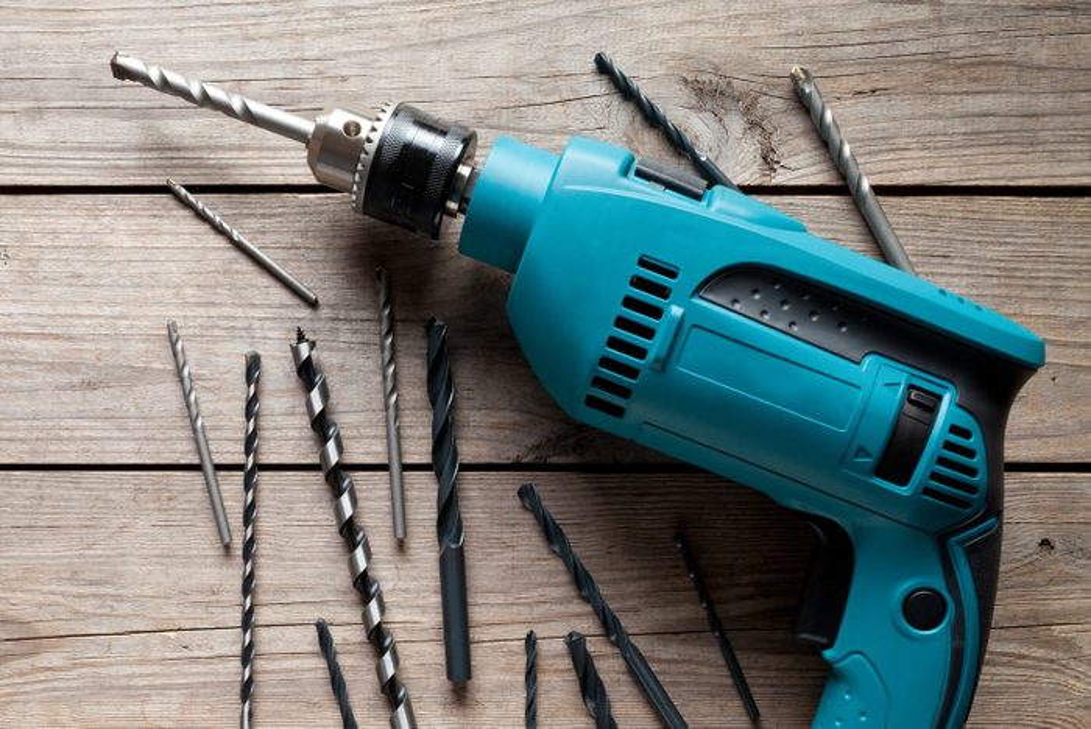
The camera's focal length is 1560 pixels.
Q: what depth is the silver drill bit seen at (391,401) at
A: 57.4 centimeters
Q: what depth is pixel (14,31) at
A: 57.8 centimeters
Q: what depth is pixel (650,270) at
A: 51.8 centimeters
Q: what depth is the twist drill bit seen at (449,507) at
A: 57.4 centimeters
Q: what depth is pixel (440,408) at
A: 57.2 centimeters
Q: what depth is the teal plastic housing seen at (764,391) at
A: 51.3 centimeters
